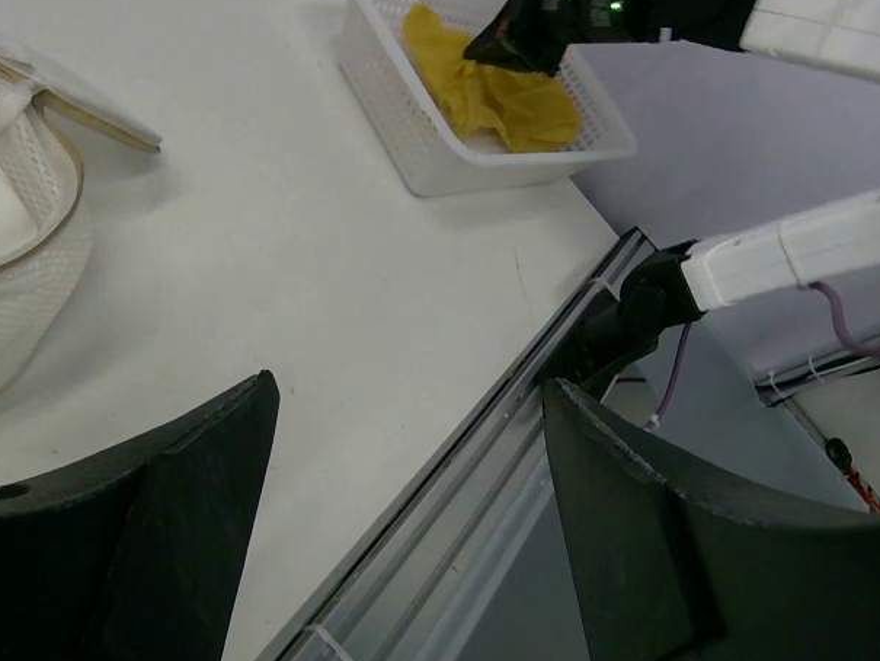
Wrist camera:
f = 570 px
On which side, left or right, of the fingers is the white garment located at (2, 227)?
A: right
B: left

B

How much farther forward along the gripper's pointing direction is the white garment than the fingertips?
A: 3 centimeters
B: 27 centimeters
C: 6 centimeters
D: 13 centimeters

D

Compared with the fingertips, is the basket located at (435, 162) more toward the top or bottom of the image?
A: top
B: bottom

A

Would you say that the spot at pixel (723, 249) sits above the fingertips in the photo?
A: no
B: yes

B

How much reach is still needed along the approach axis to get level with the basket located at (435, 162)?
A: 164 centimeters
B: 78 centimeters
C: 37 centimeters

C

